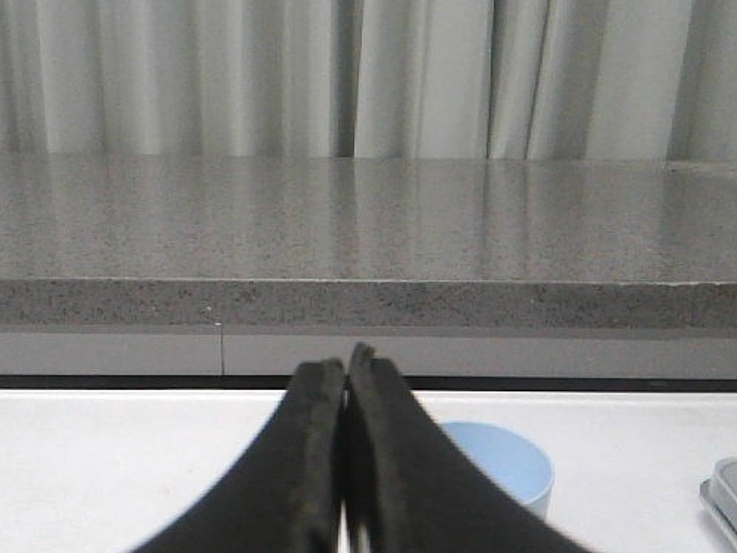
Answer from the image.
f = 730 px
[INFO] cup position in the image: (x=509, y=461)
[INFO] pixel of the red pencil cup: red pencil cup not found
